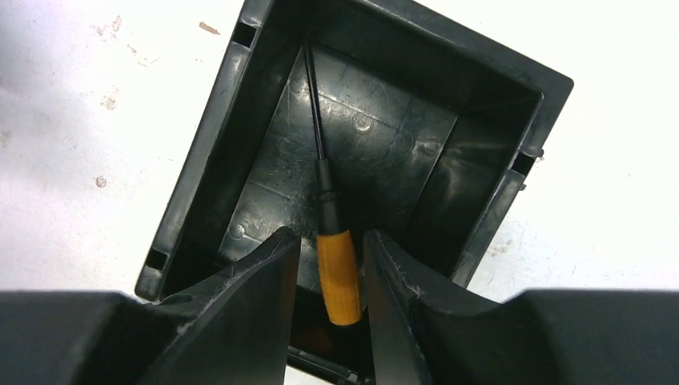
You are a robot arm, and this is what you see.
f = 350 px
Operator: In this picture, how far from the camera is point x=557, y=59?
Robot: 0.197 meters.
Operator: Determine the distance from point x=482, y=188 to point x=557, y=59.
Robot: I'd say 0.115 meters.
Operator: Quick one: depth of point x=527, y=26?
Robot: I'd say 0.194 meters.
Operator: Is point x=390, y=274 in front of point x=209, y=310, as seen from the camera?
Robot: no
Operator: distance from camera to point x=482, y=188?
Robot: That's 0.140 meters.
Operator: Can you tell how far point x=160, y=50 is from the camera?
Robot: Roughly 0.191 meters.
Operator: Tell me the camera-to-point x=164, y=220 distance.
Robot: Around 0.130 meters.
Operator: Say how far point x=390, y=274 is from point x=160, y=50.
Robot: Approximately 0.180 meters.
